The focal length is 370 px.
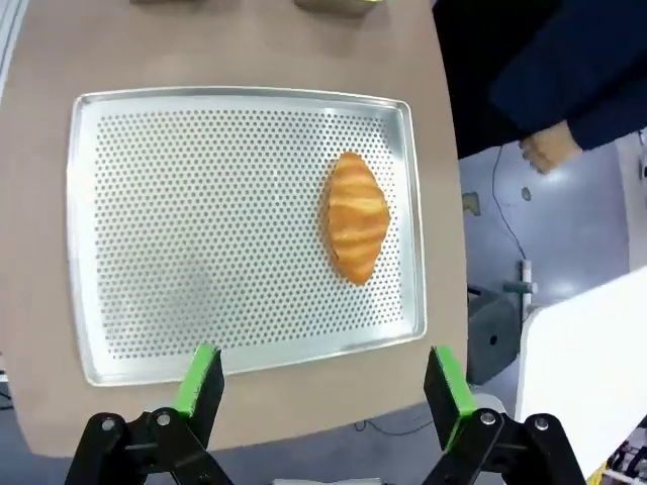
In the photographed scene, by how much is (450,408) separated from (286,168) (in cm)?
33.7

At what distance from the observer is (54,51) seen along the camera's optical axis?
29.5 cm

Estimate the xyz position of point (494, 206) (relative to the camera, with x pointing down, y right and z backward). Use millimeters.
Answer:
(-216, 854, -1697)

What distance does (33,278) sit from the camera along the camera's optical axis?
0.973 ft

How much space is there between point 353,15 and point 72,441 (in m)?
0.645

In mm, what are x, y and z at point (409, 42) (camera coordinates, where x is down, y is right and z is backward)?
(-301, 124, -464)

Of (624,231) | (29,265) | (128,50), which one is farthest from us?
(624,231)

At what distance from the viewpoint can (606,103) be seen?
1.345ft

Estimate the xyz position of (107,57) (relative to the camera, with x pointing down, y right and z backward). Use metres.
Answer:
(-0.218, -0.246, -0.322)

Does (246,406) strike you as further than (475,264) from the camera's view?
No

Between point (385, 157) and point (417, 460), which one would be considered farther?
point (417, 460)

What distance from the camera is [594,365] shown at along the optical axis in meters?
0.655

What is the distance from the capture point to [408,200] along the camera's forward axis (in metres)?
0.454

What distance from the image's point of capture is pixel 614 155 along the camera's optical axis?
2.306 meters

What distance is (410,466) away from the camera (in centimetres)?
151.6

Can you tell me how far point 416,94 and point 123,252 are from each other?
41.6 centimetres

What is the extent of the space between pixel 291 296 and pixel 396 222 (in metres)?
0.159

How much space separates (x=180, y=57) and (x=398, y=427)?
160.0 cm

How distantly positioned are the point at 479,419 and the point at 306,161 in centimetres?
35.6

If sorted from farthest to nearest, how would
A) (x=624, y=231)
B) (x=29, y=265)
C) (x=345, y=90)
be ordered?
1. (x=624, y=231)
2. (x=345, y=90)
3. (x=29, y=265)

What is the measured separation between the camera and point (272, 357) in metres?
0.387

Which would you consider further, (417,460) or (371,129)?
(417,460)

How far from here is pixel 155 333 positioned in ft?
1.128
